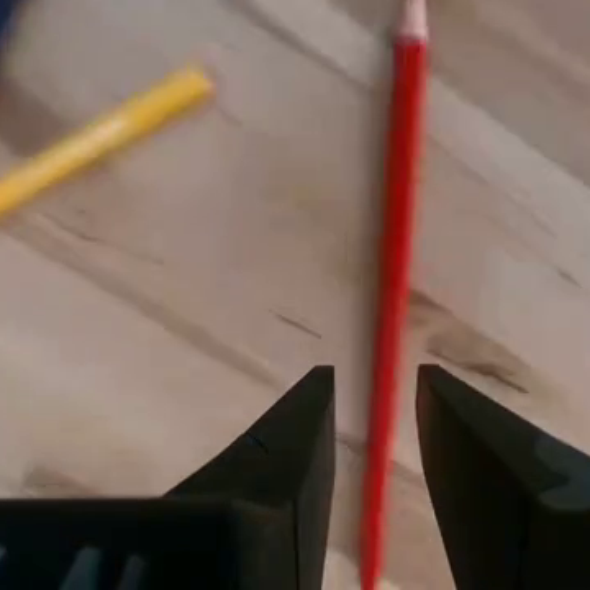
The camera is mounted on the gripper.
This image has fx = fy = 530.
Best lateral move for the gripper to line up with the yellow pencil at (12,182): left.
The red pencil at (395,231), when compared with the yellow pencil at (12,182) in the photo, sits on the right.
